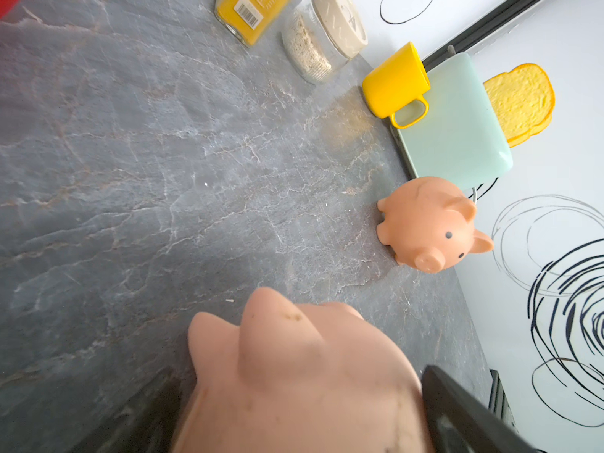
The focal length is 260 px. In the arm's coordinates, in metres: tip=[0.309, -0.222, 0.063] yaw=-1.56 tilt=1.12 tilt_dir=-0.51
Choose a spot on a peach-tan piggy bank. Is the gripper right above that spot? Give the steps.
Peach-tan piggy bank: at (429, 232)
Spot straight below the gripper: (298, 371)
Gap right in the picture ≈ 0.217 m
Gap up in the picture ≈ 0.121 m
Picture right, in the arm's axes = (cos(yaw), sin(yaw)) = (cos(-1.56), sin(-1.56)) = (0.011, -1.000)
Picture up, in the arm's axes = (-sin(yaw), cos(yaw)) = (1.000, 0.011)
Move = gap right × picture right + gap up × picture up = 0.217 × (0.011, -1.000) + 0.121 × (1.000, 0.011) = (0.123, -0.216) m
Goal = tip + move = (0.309, -0.222) + (0.123, -0.216) = (0.432, -0.438) m
Distance to move = √(0.123² + (-0.216)²) = 0.249 m
Lined up (within 0.02 m)? 0.249 ≥ 0.02, so no
